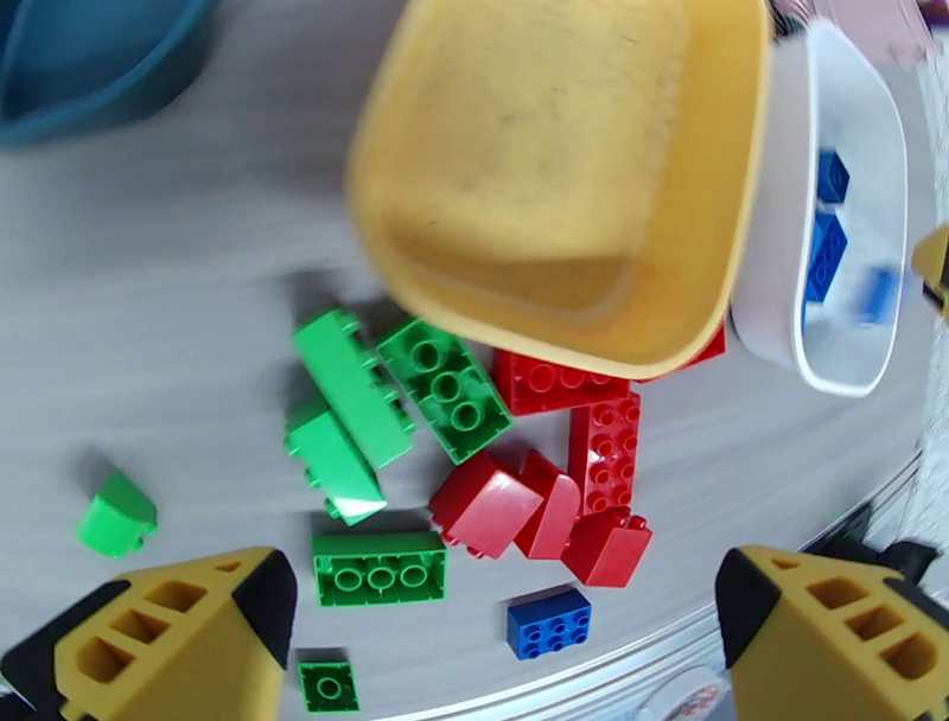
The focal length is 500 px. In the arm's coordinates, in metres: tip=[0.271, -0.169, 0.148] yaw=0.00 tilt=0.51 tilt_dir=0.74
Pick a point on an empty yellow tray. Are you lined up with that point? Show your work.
Empty yellow tray: pixel (546, 177)
Where the gripper would land: (388, 434)
Gap right in the picture ≈ 0.081 m
Gap up in the picture ≈ 0.108 m
Picture right, in the arm's axes = (cos(yaw), sin(yaw)) = (cos(0.00), sin(0.00)) = (1.000, 0.000)
Picture up, in the arm's axes = (-sin(yaw), cos(yaw)) = (0.000, 1.000)
Move = gap right × picture right + gap up × picture up = 0.081 × (1.000, 0.000) + 0.108 × (0.000, 1.000) = (0.081, 0.108) m
Goal = tip + move = (0.271, -0.169) + (0.081, 0.108) = (0.352, -0.061) m
Distance to move = √(0.081² + 0.108²) = 0.135 m
Lined up (within 0.02 m)? 0.135 ≥ 0.02, so no
